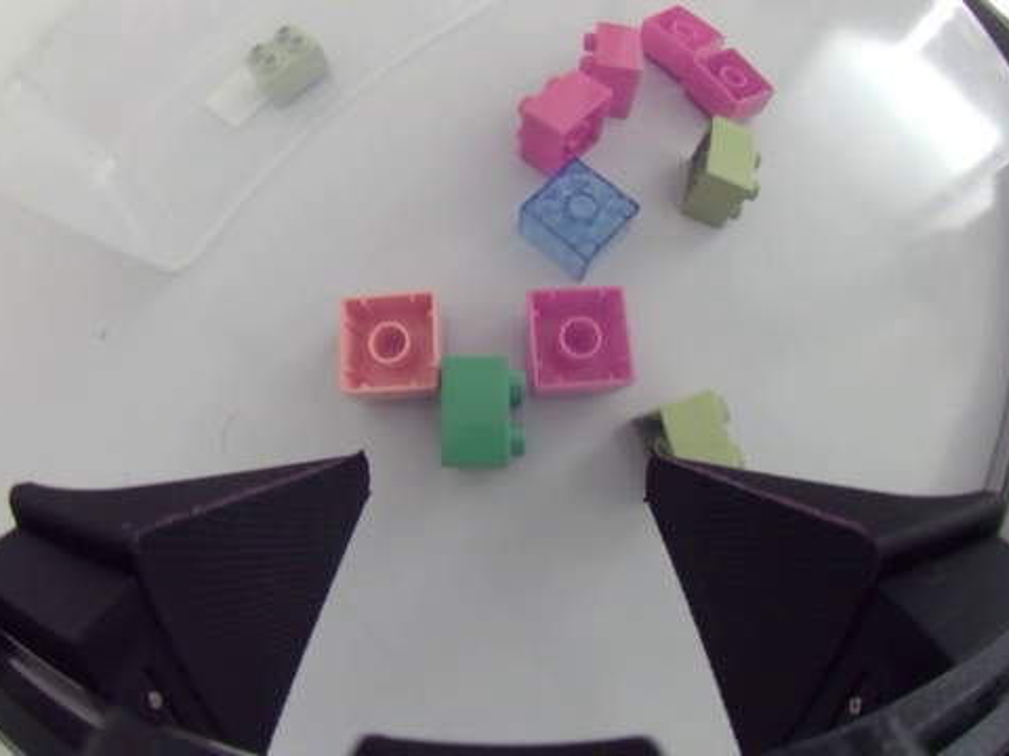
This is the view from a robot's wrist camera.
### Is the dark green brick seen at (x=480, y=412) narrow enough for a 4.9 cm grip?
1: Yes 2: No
1: Yes

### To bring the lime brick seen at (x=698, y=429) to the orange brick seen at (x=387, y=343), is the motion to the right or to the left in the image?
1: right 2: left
2: left

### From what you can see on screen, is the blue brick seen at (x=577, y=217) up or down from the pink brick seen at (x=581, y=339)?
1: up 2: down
1: up

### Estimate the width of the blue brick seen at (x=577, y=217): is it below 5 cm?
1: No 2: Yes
2: Yes

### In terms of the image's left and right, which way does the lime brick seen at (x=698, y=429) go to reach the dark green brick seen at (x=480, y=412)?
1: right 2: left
2: left

